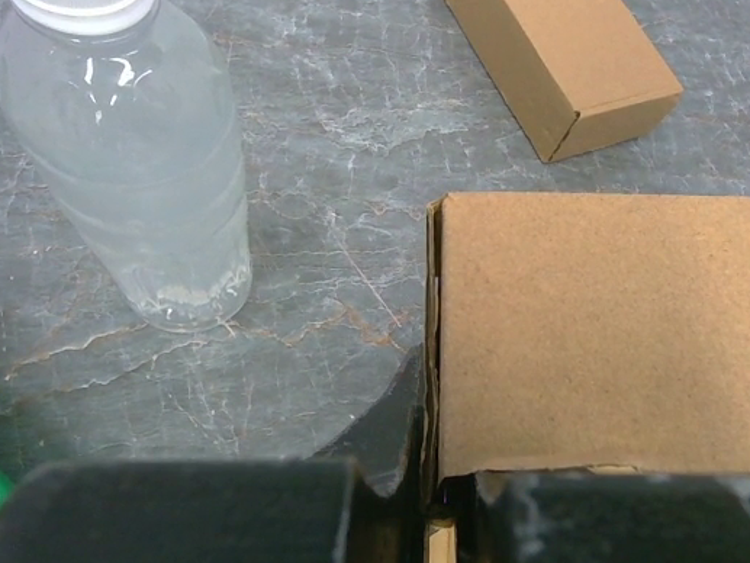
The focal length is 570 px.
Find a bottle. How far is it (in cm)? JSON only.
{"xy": [113, 86], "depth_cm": 14.8}
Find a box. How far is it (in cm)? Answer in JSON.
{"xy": [583, 81], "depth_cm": 36.0}
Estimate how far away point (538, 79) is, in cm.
36.8
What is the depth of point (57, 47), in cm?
13.8
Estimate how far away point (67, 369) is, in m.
0.28
